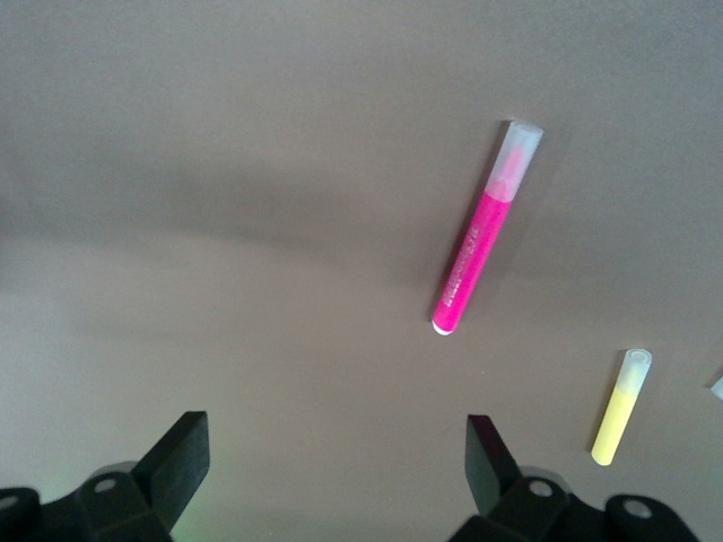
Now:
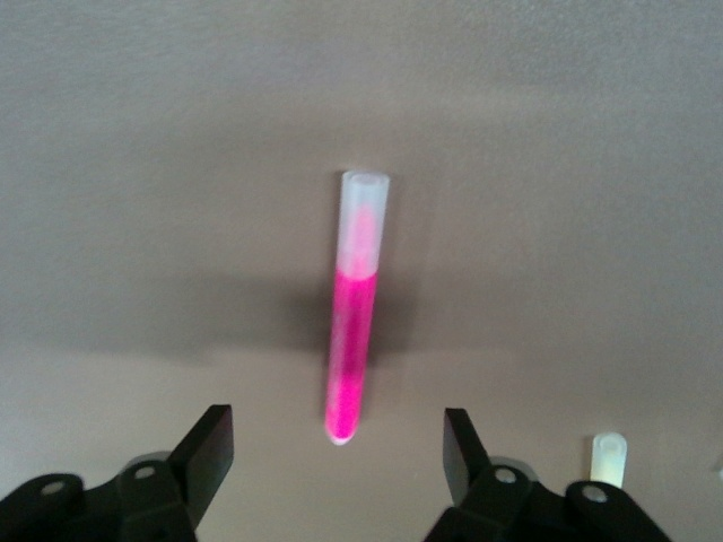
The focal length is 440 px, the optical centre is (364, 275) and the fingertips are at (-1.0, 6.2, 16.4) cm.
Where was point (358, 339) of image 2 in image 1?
[483, 251]
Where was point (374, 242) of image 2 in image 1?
[519, 175]
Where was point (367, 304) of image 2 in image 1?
[499, 223]
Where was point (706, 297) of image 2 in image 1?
out of view
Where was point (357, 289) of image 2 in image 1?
[499, 209]
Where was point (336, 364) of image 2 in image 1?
[462, 269]
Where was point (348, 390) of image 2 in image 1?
[461, 292]
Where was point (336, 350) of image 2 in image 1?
[466, 257]
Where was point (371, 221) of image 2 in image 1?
[522, 160]
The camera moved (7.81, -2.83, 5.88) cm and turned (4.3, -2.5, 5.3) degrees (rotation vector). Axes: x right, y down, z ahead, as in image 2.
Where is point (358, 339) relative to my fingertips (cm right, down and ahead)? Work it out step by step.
In image 1: (483, 251)
Lens distortion: small
Corrected for the turn = (483, 251) rotated by (-4.3, 2.5, -5.3) degrees = (502, 272)
Parallax in x = 502 - 358 = 144 px
Pixels from centre = 502 - 364 = 138 px
Depth = (focal length × move right - pixels from centre × move ahead) / parallax = (440 × 7.81 - 138 × 5.88) / 144 = (3436.4 - 811.44) / 144 = 2624.96 / 144 = 18.2 cm
Right of the camera = (x - centre x) × depth / focal length = (358 - 364) × 18.2 / 440 = -0.2 cm
Down from the camera = (y - centre y) × depth / focal length = (339 - 275) × 18.2 / 440 = 2.6 cm
Offset = (right, down, depth) - fingertips = (-0.2, 2.6, 18.2) - (-1.0, 6.2, 16.4) = (0.8, -3.6, 1.8) cm
Between the fingers? no
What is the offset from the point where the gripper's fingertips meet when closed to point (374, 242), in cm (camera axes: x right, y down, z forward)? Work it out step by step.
In image 1: (519, 175)
Lens distortion: small
Corrected for the turn = (519, 175) rotated by (-4.3, 2.5, -5.3) degrees = (530, 193)
Parallax in x = 530 - 374 = 156 px
Pixels from centre = 530 - 364 = 166 px
Depth = (focal length × move right - pixels from centre × move ahead) / parallax = (440 × 7.81 - 166 × 5.88) / 156 = (3436.4 - 976.08) / 156 = 2460.32 / 156 = 15.8 cm
Right of the camera = (x - centre x) × depth / focal length = (374 - 364) × 15.8 / 440 = 0.4 cm
Down from the camera = (y - centre y) × depth / focal length = (242 - 275) × 15.8 / 440 = -1.2 cm
Offset = (right, down, depth) - fingertips = (0.4, -1.2, 15.8) - (-1.0, 6.2, 16.4) = (1.4, -7.4, -0.6) cm
Between the fingers? no
